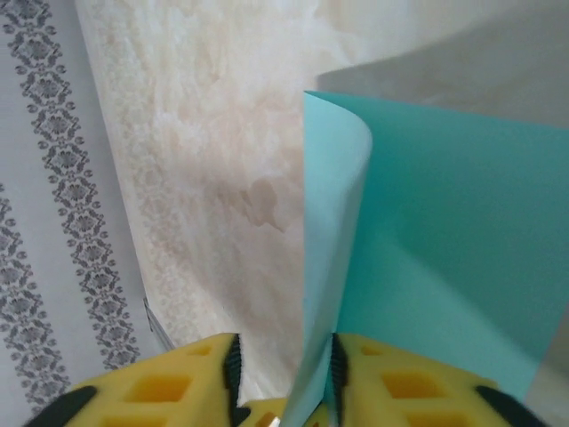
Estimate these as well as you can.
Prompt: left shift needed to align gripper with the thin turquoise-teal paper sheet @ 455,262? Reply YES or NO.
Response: NO

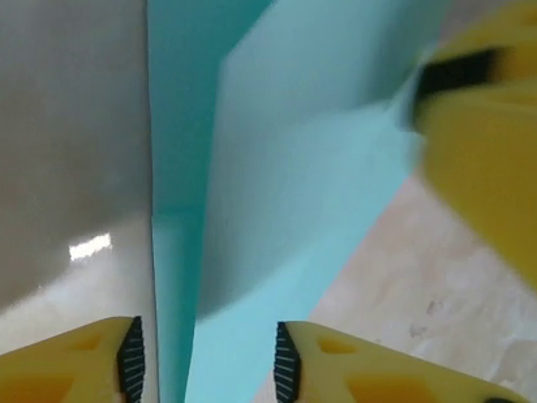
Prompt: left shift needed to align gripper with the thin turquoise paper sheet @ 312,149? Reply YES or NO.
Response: NO

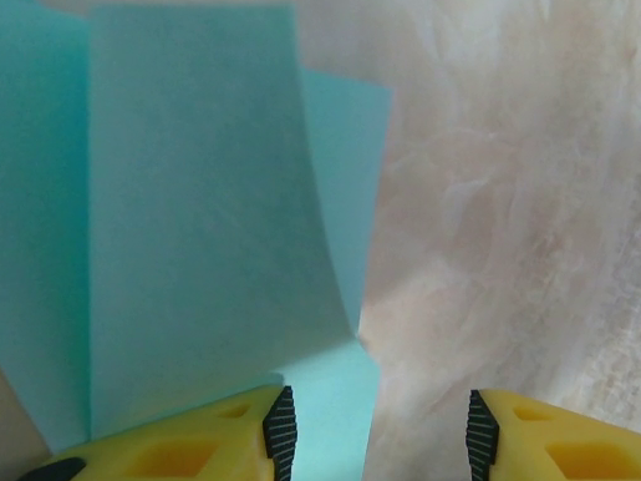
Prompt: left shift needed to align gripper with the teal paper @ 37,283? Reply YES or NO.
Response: YES

